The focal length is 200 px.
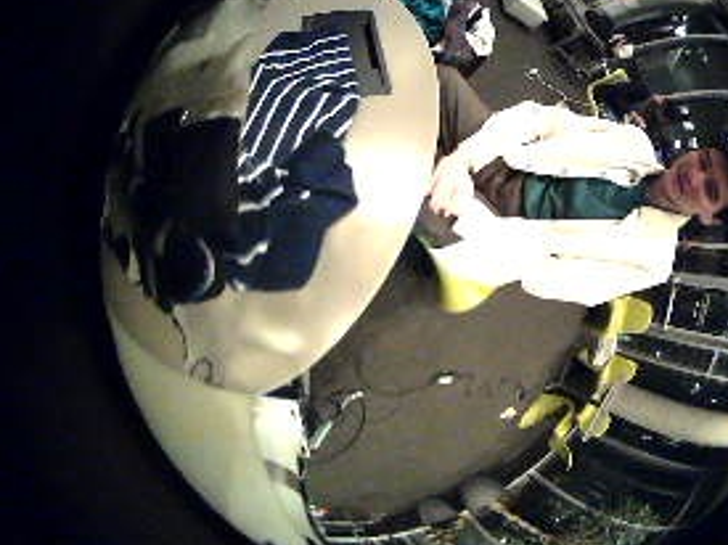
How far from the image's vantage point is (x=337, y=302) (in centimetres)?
29.1

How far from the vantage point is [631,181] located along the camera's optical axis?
12.7cm

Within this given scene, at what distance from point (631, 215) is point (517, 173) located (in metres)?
0.340

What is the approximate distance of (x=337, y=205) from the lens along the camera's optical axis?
244 millimetres

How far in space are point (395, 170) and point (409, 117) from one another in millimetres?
92

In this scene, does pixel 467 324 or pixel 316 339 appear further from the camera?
pixel 467 324

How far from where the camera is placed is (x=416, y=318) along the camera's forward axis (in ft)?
3.714

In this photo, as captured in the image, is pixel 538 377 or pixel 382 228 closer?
pixel 382 228

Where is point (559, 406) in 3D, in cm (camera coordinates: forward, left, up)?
(124.8, -186.8, -166.1)

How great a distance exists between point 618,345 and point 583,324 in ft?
4.484

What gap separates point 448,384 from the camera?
1.255m

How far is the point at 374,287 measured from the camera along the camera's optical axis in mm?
292

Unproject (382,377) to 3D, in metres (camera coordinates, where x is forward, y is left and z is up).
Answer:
(1.182, -0.068, -0.629)

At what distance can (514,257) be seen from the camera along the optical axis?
35.5 centimetres

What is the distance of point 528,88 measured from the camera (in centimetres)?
83.2

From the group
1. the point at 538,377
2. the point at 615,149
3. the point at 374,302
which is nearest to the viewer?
the point at 615,149

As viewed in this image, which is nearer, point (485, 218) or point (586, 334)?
point (485, 218)

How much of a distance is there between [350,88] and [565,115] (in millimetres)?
546

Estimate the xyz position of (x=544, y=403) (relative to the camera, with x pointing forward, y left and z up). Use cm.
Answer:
(139.5, -174.6, -162.6)

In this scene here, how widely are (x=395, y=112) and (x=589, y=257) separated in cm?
50.1

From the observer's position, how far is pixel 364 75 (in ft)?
0.748

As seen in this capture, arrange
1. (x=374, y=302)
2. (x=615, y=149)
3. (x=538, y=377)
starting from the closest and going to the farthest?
(x=615, y=149) → (x=374, y=302) → (x=538, y=377)

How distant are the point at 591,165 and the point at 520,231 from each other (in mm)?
274
